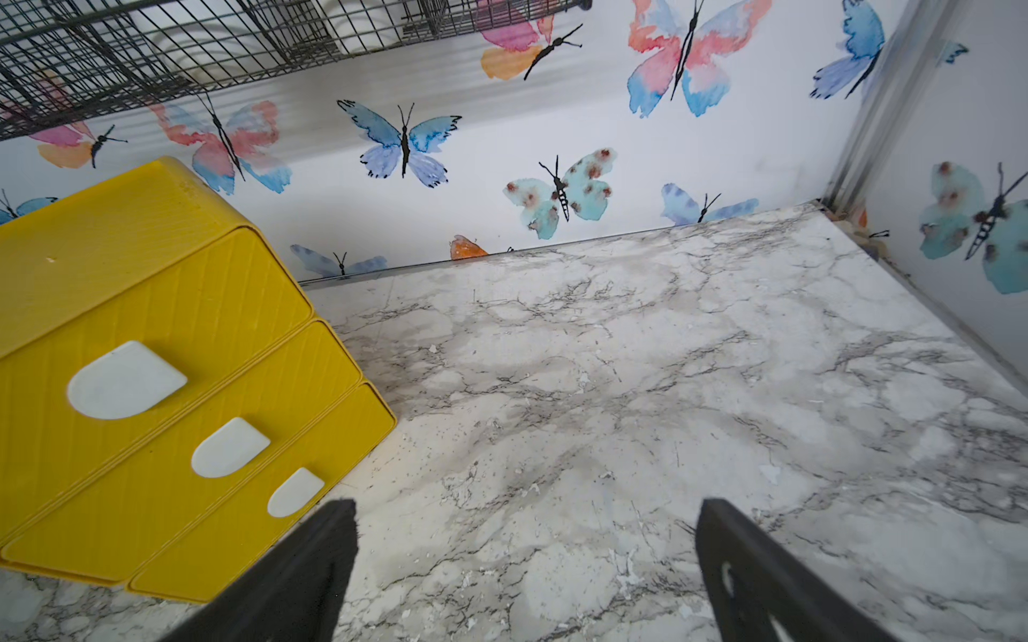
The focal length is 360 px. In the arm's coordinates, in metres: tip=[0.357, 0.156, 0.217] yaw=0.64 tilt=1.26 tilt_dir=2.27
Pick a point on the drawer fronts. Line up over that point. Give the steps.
Drawer fronts: at (156, 378)
Spot straight below the gripper: (568, 637)
Offset right in the image ≈ -0.197 m
Offset up in the image ≈ 0.081 m
Image right, in the arm's axes = (cos(yaw), sin(yaw)) = (cos(0.64), sin(0.64)) = (0.802, 0.597)
Image up, in the arm's axes = (-sin(yaw), cos(yaw)) = (-0.597, 0.802)
Move = offset right · image right + offset up · image up = -0.197 · (0.802, 0.597) + 0.081 · (-0.597, 0.802) = (-0.206, -0.053) m
Target = tip + move = (0.357, 0.156) + (-0.206, -0.053) = (0.151, 0.103) m
Distance to move = √((-0.206)² + (-0.053)²) = 0.213 m
Lined up before the move (within 0.02 m)? 0.213 ≥ 0.02, so no
